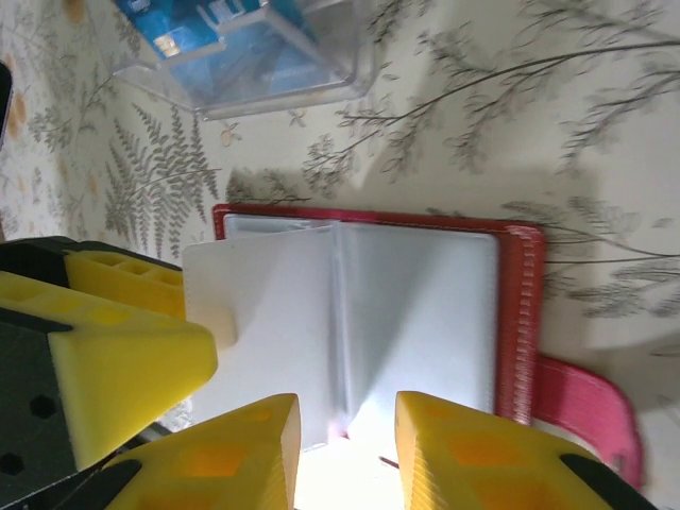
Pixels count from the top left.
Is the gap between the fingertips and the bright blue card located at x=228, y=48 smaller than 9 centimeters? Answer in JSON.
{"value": false}
